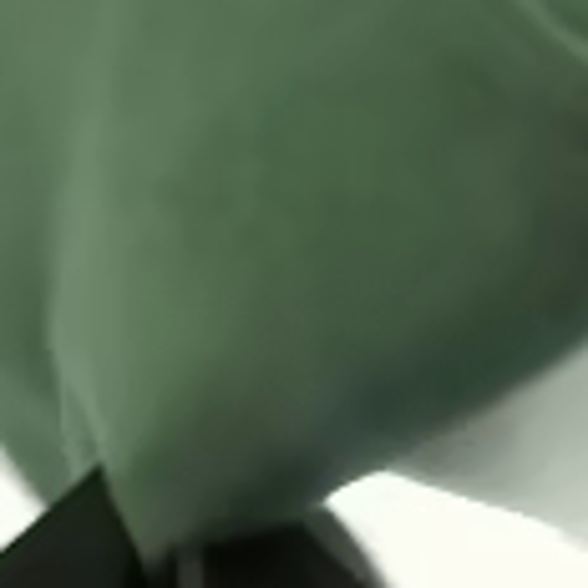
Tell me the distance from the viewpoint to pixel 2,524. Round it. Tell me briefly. Looking through the camera, pixel 2,524 is about 38 centimeters away.
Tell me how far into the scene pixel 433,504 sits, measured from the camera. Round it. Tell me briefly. The range from the camera to pixel 433,504 is 24 centimeters.
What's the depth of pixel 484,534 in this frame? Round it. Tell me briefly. The picture puts pixel 484,534 at a depth of 23 centimeters.
